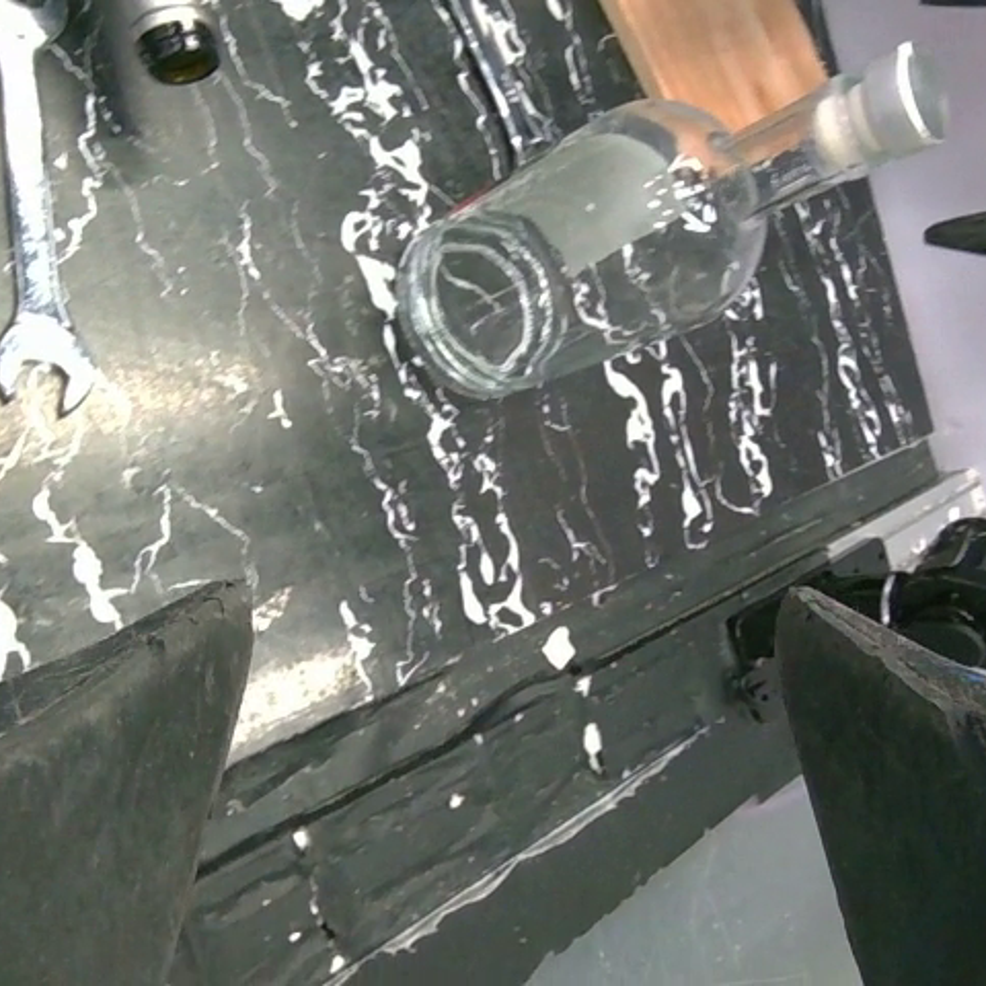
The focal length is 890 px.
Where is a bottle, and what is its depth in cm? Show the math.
Position in the image: (602, 251)
Opposite edges: (612, 111), (731, 298)
Size in pixels = √((731 - 612)² + (298 - 111)²) = 222 px
True size ≈ 8.4 cm
Depth = focal length × true size / size in pixels = 890 × 8.4 / 222 = 33.7 cm
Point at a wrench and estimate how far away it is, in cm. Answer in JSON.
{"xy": [23, 350], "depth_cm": 31.6}
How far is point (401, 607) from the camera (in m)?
0.405
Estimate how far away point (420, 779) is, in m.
0.405
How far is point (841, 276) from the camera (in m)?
0.707
